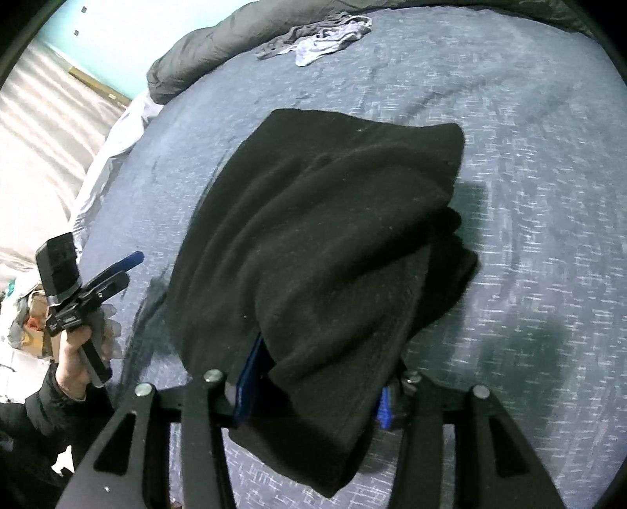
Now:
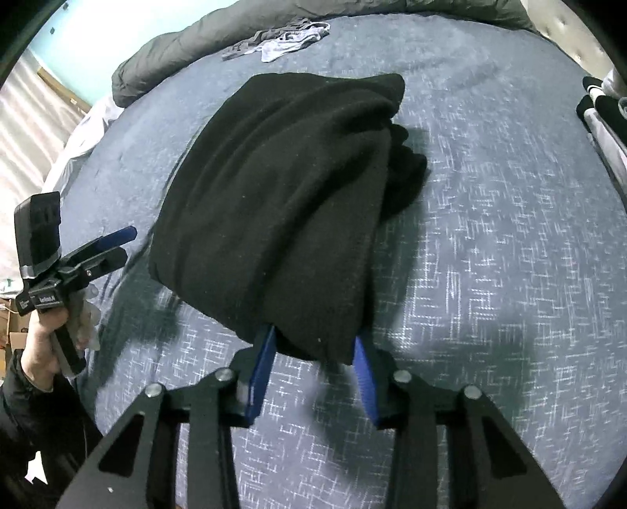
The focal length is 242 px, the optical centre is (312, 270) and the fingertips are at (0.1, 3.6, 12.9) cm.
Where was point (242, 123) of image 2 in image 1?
[255, 183]
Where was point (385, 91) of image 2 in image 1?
[436, 170]
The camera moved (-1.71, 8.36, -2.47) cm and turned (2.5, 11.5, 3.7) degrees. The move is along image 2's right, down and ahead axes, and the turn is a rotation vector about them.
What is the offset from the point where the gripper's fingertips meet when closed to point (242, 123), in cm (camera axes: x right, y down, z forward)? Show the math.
Match in image 1: (255, 183)
Lens distortion: too large to triangulate
Depth by eye ~ 16.2 cm
Right of the camera ~ -5.6 cm
Down from the camera ~ -11.8 cm
Offset = (right, down, depth) - fingertips = (-5.6, -11.8, 16.2) - (0.1, 3.6, 12.9) = (-5.7, -15.4, 3.3) cm
If I closed now, would that point be between the fingertips? no
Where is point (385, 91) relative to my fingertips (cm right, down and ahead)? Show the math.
Match in image 1: (436, 170)
Lens distortion: too large to triangulate
Depth by eye ~ 14.2 cm
Right of the camera ~ 5.6 cm
Down from the camera ~ -13.8 cm
Offset = (right, down, depth) - fingertips = (5.6, -13.8, 14.2) - (0.1, 3.6, 12.9) = (5.5, -17.4, 1.3) cm
If I closed now, would that point be between the fingertips? no
